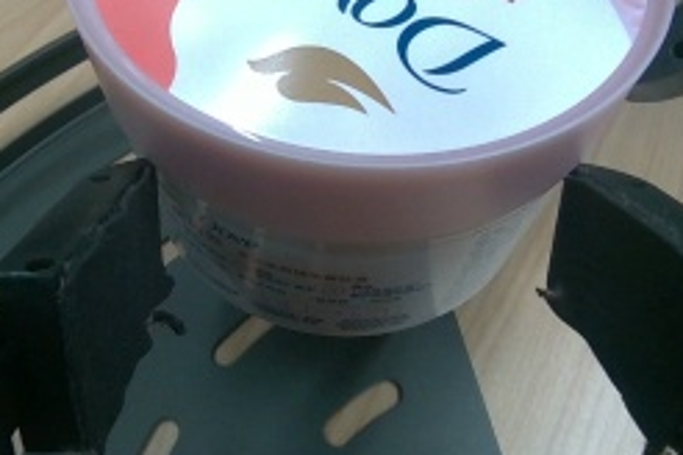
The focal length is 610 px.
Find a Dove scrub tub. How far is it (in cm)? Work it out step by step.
Pixel: (373, 18)
Opposite edges: (106, 91), (626, 91)
Apparent size = 626 − 106 = 520 px
True size ≈ 6.5 cm
Depth = focal length × true size ÷ apparent size = 610 × 6.5 ÷ 520 = 7.6 cm
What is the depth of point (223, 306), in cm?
19.2
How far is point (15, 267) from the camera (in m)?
0.067
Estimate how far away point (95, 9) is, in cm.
7.8
